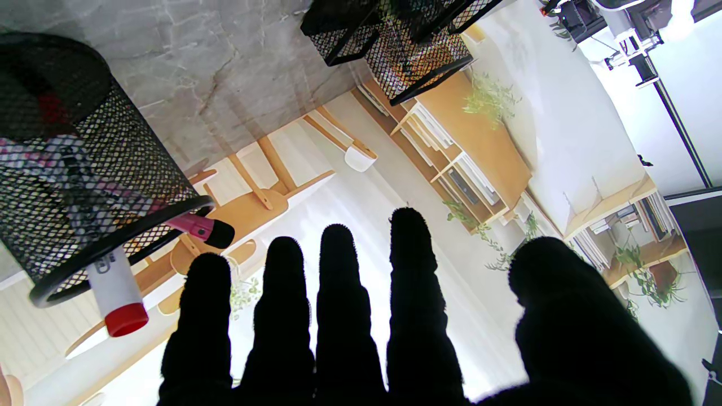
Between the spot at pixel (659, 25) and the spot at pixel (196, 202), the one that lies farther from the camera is the spot at pixel (659, 25).
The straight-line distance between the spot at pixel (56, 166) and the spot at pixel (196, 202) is 59 mm.
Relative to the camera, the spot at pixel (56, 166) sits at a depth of 134 mm.
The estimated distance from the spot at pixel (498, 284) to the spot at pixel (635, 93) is 2288 mm.
